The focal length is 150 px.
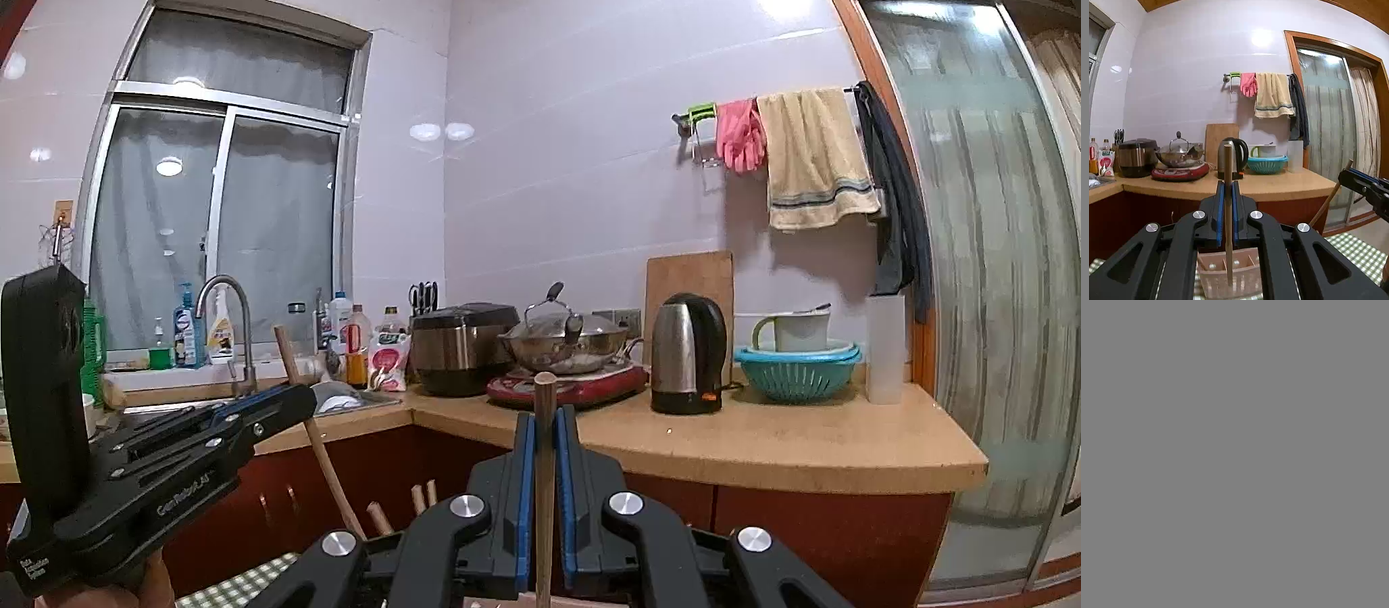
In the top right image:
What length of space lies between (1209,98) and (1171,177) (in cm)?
73.0

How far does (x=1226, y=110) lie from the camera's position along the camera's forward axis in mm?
1172

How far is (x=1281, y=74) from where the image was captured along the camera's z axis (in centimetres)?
106.0

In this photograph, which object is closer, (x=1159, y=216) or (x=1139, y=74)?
(x=1159, y=216)

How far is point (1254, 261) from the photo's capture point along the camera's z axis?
30.4cm

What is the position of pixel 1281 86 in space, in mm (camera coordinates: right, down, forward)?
(335, -486, 1052)

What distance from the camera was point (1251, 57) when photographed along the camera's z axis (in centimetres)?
114.5

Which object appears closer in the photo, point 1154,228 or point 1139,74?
point 1154,228

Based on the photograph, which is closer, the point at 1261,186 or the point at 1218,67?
the point at 1261,186

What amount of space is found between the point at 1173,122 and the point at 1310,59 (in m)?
1.619

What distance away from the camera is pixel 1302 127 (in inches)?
41.08

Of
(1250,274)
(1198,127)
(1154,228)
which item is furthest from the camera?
(1198,127)

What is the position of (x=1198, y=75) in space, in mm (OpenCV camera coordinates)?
(-345, -649, 1166)

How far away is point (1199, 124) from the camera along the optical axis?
3.884 ft

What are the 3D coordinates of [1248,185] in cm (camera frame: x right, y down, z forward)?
(4.8, 17.1, 72.6)

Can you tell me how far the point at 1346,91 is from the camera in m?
1.343

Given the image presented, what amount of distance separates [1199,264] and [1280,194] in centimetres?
43.7

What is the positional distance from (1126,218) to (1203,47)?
150.3 cm

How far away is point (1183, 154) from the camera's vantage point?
786mm

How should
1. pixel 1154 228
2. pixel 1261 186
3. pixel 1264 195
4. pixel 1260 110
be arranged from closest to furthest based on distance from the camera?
1. pixel 1154 228
2. pixel 1264 195
3. pixel 1261 186
4. pixel 1260 110

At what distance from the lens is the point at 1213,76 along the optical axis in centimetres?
116.3

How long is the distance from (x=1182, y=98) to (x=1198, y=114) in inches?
8.64

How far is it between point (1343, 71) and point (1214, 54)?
1.505 m
